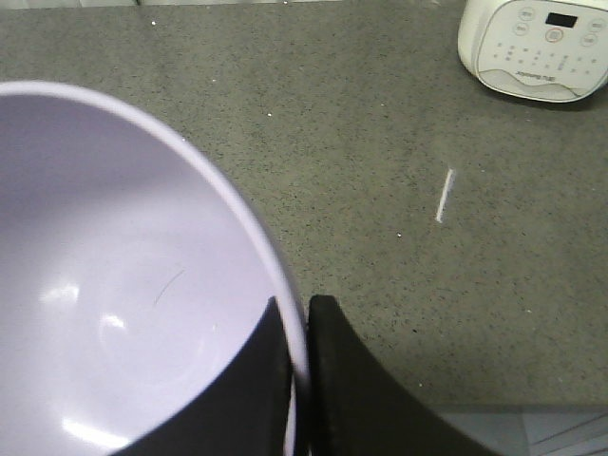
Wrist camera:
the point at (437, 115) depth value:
62.0 centimeters.
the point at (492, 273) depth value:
48.9 centimeters.
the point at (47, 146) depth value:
13.4 centimeters.
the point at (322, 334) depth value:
9.4 centimeters.
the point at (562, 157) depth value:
57.2 centimeters.
